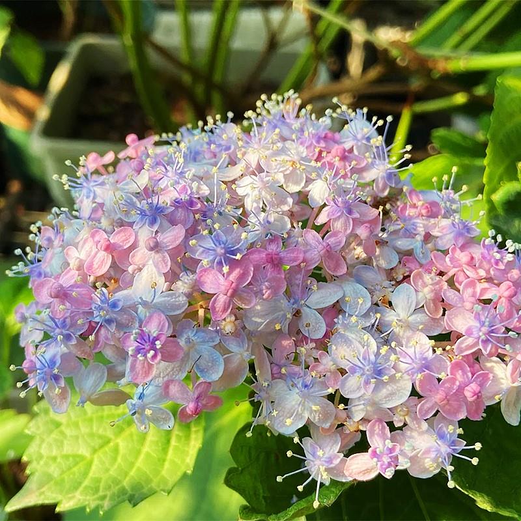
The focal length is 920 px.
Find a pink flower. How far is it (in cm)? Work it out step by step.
Position in the image: (478, 329)
Edge pixels: (445, 319), (509, 339)
Apparent span = √((509 - 445)² + (339 - 319)²) = 67 px
True span ≈ 1.5 cm
Distance from the camera = focal length · true span / apparent span = 920 · 1.5 / 67 = 20.6 cm
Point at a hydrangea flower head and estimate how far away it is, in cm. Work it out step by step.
Position in the image: (275, 291)
Edge pixels: (17, 252), (518, 338)
Apparent span = √((518 - 17)² + (338 - 252)²) = 508 px
True span ≈ 11.7 cm
Distance from the camera = focal length · true span / apparent span = 920 · 11.7 / 508 = 21.2 cm
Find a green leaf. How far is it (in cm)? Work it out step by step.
Position in the image: (101, 458)
Edge pixels: (27, 468), (197, 450)
Apparent span = √((197 - 27)² + (468 - 450)²) = 171 px
True span ≈ 4.6 cm
Distance from the camera = focal length · true span / apparent span = 920 · 4.6 / 171 = 24.7 cm
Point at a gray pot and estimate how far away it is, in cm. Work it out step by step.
Position in the image: (117, 63)
Edge pixels: (33, 129), (299, 14)
Apparent span = √((299 - 33)² + (129 - 14)²) = 290 px
True span ≈ 15.7 cm
Distance from the camera = focal length · true span / apparent span = 920 · 15.7 / 290 = 49.8 cm
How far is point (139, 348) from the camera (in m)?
0.199
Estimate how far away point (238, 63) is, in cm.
51.1
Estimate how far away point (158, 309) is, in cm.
20.3
